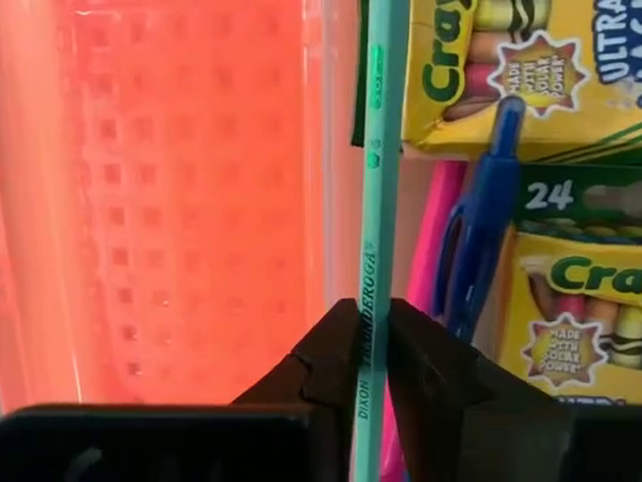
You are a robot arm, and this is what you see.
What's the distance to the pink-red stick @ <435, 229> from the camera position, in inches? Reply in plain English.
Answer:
The pink-red stick @ <435, 229> appears at a camera distance of 4.8 in.
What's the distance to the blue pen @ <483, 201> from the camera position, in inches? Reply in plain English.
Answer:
The blue pen @ <483, 201> appears at a camera distance of 4.0 in.
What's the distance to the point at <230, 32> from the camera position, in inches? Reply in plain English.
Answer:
The point at <230, 32> appears at a camera distance of 5.8 in.
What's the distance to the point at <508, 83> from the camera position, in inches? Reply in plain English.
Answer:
The point at <508, 83> appears at a camera distance of 3.9 in.
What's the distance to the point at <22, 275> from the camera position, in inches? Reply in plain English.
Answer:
The point at <22, 275> appears at a camera distance of 7.4 in.
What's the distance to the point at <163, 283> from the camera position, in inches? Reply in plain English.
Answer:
The point at <163, 283> appears at a camera distance of 6.6 in.
